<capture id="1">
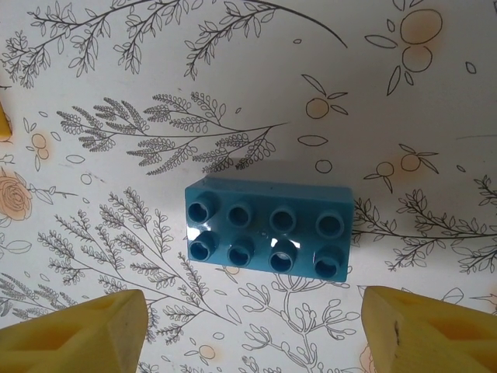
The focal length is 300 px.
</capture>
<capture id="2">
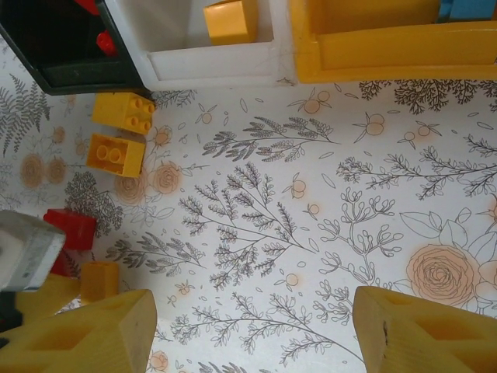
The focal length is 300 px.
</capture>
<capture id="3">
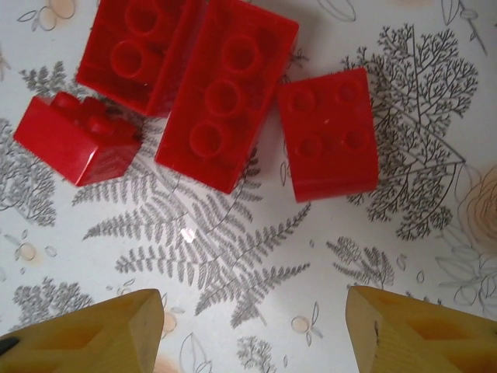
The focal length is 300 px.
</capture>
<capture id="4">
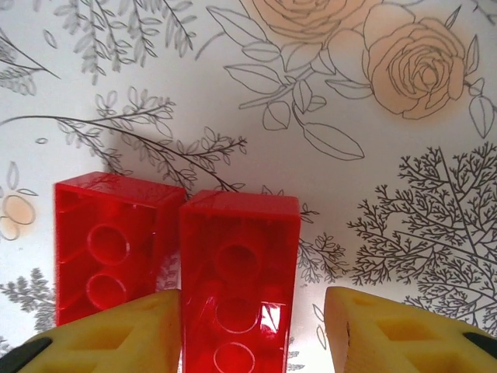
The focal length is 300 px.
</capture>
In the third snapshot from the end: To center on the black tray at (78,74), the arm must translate left.
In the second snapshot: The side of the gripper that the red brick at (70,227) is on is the left.
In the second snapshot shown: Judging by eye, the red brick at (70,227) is 29 cm from the camera.
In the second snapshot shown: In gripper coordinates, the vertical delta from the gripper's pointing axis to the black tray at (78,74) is 5 cm up.
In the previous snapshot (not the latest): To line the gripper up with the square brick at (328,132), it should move 3 cm right and 4 cm up.
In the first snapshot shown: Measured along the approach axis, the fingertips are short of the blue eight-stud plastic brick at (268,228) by 3 cm.
